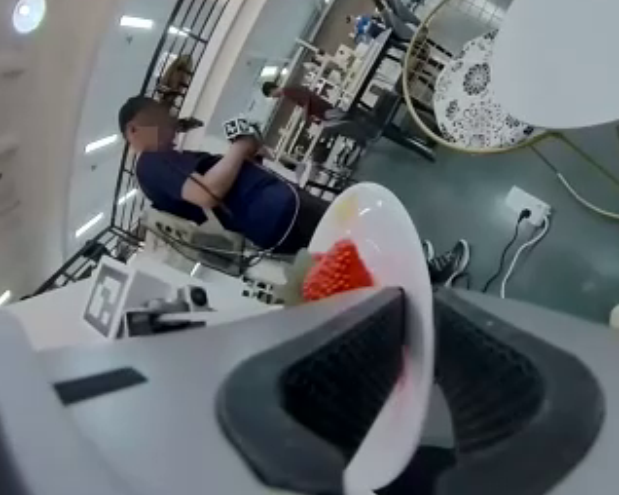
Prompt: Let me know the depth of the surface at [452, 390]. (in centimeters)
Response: 9.6 cm

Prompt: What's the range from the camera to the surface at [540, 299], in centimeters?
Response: 82.0 cm

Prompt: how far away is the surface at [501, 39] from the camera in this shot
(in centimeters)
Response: 35.1 cm

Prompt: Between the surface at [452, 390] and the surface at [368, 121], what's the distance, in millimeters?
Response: 2146 mm

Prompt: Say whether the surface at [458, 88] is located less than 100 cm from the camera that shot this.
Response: yes

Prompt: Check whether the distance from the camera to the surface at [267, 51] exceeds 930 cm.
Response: no

